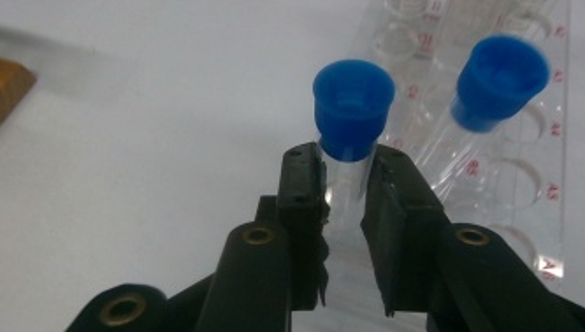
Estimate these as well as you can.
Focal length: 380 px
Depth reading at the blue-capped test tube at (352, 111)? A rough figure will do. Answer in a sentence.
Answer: The camera is separated from the blue-capped test tube at (352, 111) by 7 centimeters.
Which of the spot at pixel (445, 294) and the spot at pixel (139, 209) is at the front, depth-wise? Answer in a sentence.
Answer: Checking the spot at pixel (445, 294) against the spot at pixel (139, 209), the one with less depth is the spot at pixel (445, 294).
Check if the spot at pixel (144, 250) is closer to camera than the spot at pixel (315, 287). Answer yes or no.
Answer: No
